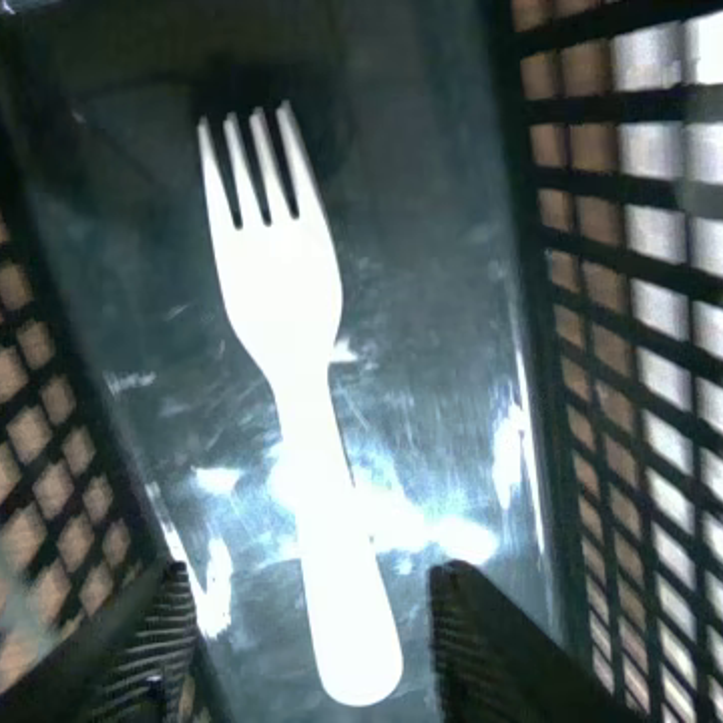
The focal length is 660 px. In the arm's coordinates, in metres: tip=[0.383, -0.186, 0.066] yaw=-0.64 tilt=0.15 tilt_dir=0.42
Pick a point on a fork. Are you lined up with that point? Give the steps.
Fork: at (276, 258)
Going straight down, the gripper lands at: (275, 414)
Gap right in the image ≈ 0.000 m
Gap up in the image ≈ 0.041 m
Image right, in the arm's axes = (cos(yaw), sin(yaw)) = (cos(-0.64), sin(-0.64)) = (0.802, -0.597)
Image up, in the arm's axes = (-sin(yaw), cos(yaw)) = (0.597, 0.802)
Move = gap right · image right + gap up · image up = 0.000 · (0.802, -0.597) + 0.041 · (0.597, 0.802) = (0.024, 0.033) m
Goal = tip + move = (0.383, -0.186) + (0.024, 0.033) = (0.407, -0.153) m
Length of the move = √(0.024² + 0.033²) = 0.041 m
Lined up (within 0.02 m)? 0.041 ≥ 0.02, so no
